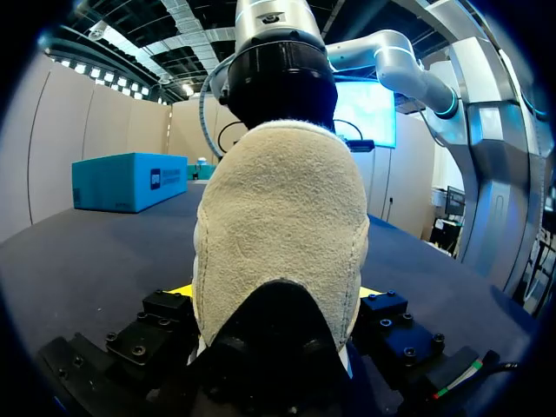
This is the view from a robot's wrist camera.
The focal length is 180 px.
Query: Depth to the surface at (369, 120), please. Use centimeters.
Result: ~134.6 centimeters.
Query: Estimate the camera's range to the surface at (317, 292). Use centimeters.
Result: ~6.4 centimeters.
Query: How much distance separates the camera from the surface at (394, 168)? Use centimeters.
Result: ~207.6 centimeters.
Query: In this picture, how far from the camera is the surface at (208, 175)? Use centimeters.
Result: ~181.6 centimeters.
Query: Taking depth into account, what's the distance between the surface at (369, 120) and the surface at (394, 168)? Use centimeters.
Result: ~108.7 centimeters.
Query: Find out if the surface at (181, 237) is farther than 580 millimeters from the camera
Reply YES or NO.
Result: NO.
